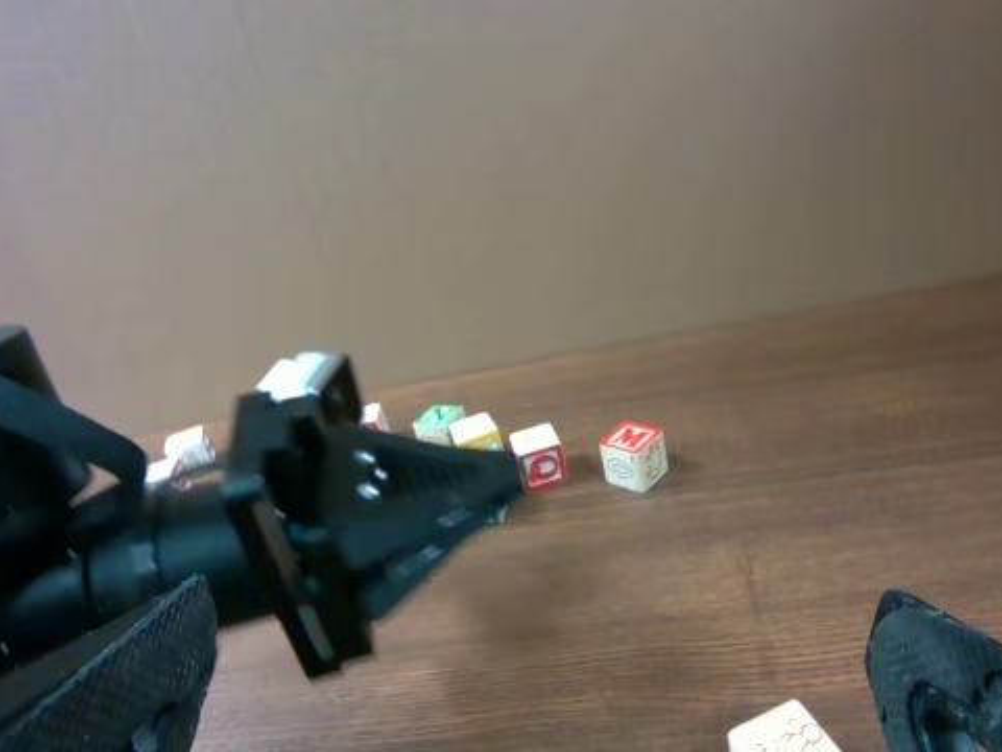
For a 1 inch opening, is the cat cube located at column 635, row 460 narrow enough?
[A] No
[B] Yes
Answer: A
